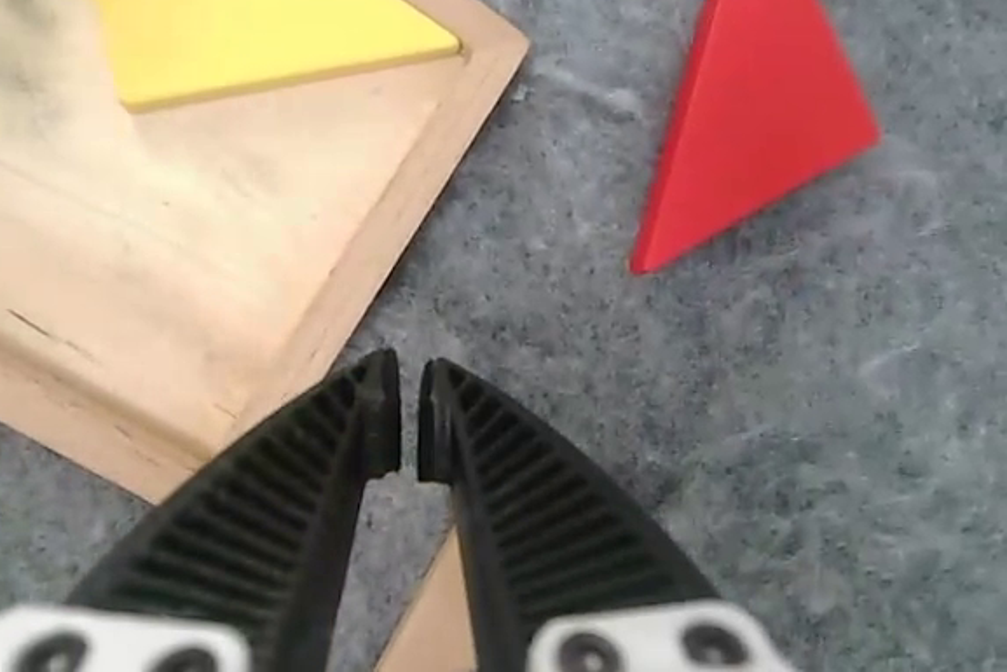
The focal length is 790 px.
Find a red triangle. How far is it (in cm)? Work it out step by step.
Position in the image: (753, 95)
Opposite edges: (684, 70), (878, 127)
Span in pixels = sqrt((878 - 684)^2 + (127 - 70)^2) = 202 px
True span: about 4.9 cm
Distance = focal length * true span / span in pixels = 790 * 4.9 / 202 = 19.2 cm
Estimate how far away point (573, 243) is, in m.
0.181
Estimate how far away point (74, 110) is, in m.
0.159
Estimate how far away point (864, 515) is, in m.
0.193
